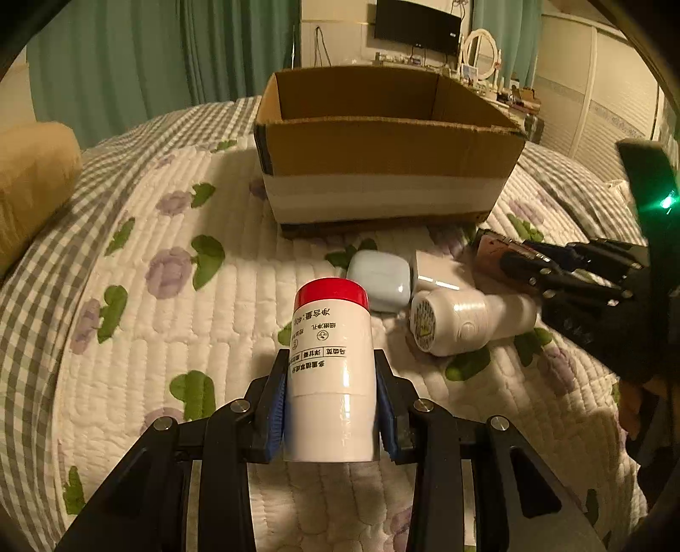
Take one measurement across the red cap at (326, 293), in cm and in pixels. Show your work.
Actual size ≈ 3.0 cm
Edges: (296, 294), (365, 293)
Size in pixels = √((365 − 296)² + (294 − 293)²) = 69 px
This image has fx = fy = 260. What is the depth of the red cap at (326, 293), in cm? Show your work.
Depth = focal length × actual size / size in pixels = 260 × 3.0 / 69 = 11.3 cm
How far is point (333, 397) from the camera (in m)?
0.08
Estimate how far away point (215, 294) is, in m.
0.17
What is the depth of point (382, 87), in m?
0.25
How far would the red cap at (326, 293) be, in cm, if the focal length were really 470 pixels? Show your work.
Depth = focal length × actual size / size in pixels = 470 × 3.0 / 69 = 20.4 cm
